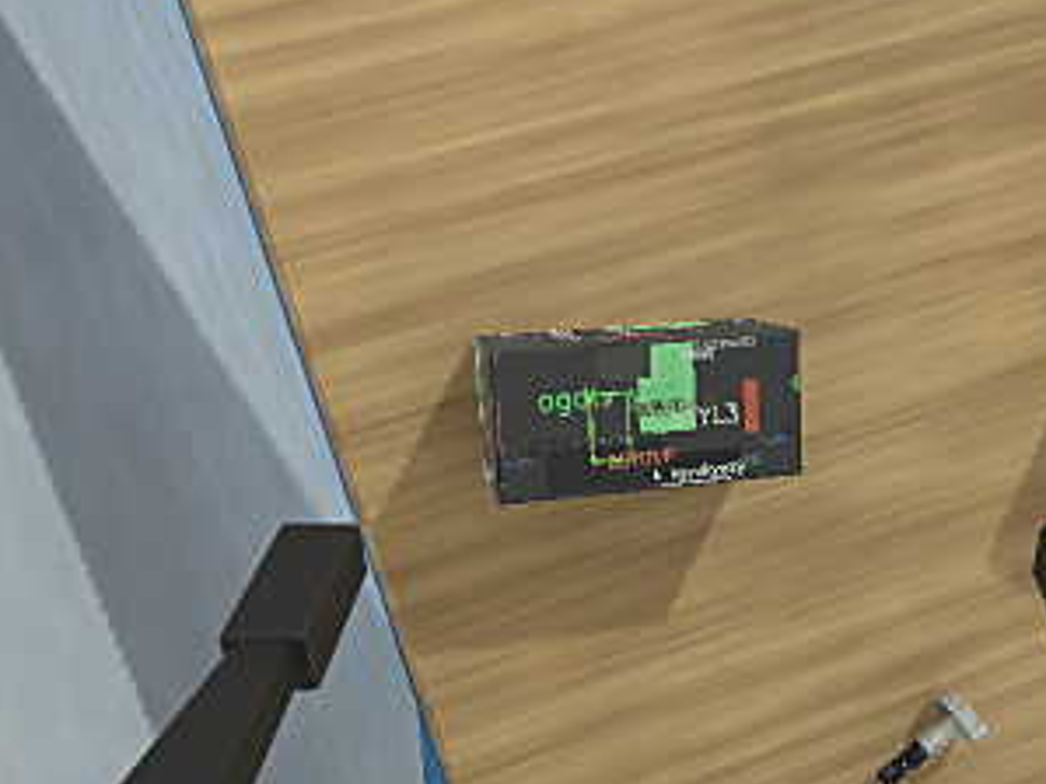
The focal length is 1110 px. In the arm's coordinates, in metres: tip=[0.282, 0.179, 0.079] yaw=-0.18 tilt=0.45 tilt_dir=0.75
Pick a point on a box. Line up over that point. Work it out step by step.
Box: pixel (638, 407)
Going straight down, the gripper lands at: (590, 441)
Gap right in the picture ≈ 0.010 m
Gap up in the picture ≈ 0.006 m
Picture right, in the arm's axes = (cos(yaw), sin(yaw)) = (cos(-0.18), sin(-0.18)) = (0.984, -0.179)
Picture up, in the arm's axes = (-sin(yaw), cos(yaw)) = (0.179, 0.984)
Move = gap right × picture right + gap up × picture up = 0.010 × (0.984, -0.179) + 0.006 × (0.179, 0.984) = (0.011, 0.004) m
Goal = tip + move = (0.282, 0.179) + (0.011, 0.004) = (0.293, 0.183) m
Distance to move = √(0.011² + 0.004²) = 0.012 m
Lined up before moving (within 0.02 m)? 0.012 < 0.02, so yes
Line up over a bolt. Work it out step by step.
Bolt: pixel (935, 736)
Going straight down, the gripper lands at: (590, 441)
Gap right in the picture ≈ 0.091 m
Gap up in the picture ≈ -0.084 m
Picture right, in the arm's axes = (cos(yaw), sin(yaw)) = (cos(-0.18), sin(-0.18)) = (0.984, -0.179)
Picture up, in the arm's axes = (-sin(yaw), cos(yaw)) = (0.179, 0.984)
Move = gap right × picture right + gap up × picture up = 0.091 × (0.984, -0.179) + (-0.084) × (0.179, 0.984) = (0.075, -0.099) m
Goal = tip + move = (0.282, 0.179) + (0.075, -0.099) = (0.357, 0.080) m
Distance to move = √(0.075² + (-0.099)²) = 0.124 m
Lined up before moving (within 0.02 m)? 0.124 ≥ 0.02, so no
